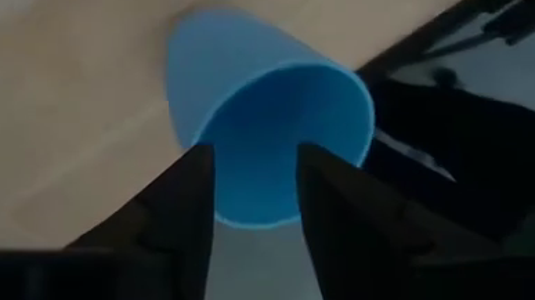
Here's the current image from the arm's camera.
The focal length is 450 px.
> How far is the smooth round light-blue cup seen at (263, 97) from the end effector fingertips (inches)? Digits only.
5.0
